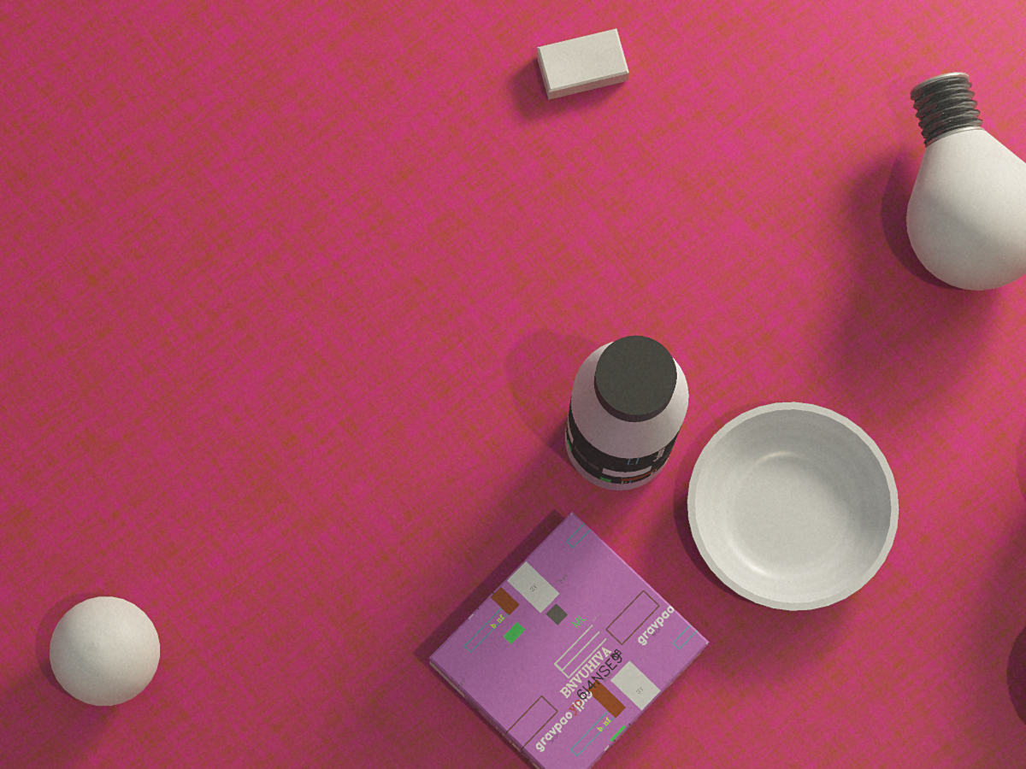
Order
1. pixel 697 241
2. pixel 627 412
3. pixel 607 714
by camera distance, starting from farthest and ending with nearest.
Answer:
pixel 697 241
pixel 607 714
pixel 627 412

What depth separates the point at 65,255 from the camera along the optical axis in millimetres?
1053

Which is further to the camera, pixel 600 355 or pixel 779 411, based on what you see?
pixel 779 411

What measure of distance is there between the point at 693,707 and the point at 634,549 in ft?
0.22

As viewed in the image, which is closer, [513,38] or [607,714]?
[607,714]

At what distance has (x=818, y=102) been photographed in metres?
1.07

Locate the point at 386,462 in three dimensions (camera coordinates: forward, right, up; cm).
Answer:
(103.6, -5.2, -3.2)

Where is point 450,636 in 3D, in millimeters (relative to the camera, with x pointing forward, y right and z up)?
(996, -25, -99)

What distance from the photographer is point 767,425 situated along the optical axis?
1.03 metres

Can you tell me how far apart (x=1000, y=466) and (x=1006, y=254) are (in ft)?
0.30

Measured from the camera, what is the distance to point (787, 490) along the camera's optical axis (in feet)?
3.39

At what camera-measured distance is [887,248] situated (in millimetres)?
1060

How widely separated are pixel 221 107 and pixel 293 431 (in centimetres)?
14.4

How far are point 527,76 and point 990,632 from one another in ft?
0.99

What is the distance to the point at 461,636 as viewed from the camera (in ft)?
3.27

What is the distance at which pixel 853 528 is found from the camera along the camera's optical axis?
102.8 centimetres

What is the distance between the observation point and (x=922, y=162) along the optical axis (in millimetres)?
1035
